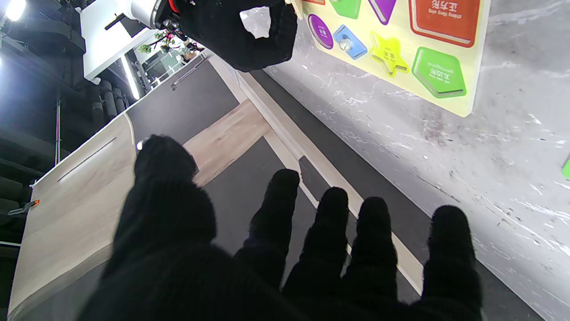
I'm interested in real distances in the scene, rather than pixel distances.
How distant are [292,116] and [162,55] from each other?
3.77 m

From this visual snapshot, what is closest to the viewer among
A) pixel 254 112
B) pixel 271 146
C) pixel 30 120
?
pixel 271 146

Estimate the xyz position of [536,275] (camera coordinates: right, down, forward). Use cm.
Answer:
(30.4, 14.5, 29.0)

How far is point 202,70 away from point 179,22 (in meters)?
0.81

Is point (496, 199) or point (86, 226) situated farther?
point (86, 226)

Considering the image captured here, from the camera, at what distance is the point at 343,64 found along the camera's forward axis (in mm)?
327

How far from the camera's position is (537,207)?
21.0 cm

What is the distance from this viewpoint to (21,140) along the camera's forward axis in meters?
2.03

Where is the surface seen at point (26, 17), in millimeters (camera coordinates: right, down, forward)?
(-2877, -1527, 2593)

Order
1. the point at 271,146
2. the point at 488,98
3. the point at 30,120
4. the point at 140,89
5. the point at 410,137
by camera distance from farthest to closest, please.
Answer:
the point at 140,89, the point at 30,120, the point at 271,146, the point at 410,137, the point at 488,98

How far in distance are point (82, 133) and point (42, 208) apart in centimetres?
221.0

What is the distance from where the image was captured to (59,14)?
3094mm

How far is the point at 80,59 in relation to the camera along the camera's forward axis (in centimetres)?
304.2

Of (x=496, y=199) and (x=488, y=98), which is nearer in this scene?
(x=488, y=98)

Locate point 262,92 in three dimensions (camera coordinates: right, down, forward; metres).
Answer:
(-0.085, -0.218, 0.825)

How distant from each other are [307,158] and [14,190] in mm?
2578

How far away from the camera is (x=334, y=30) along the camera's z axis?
0.28 meters

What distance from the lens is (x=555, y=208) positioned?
7.64 inches

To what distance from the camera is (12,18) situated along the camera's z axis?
8.143ft

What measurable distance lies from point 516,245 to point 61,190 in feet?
4.10

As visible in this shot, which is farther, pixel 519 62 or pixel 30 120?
pixel 30 120

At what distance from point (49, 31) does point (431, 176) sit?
4082 mm

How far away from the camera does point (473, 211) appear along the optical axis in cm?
31.7
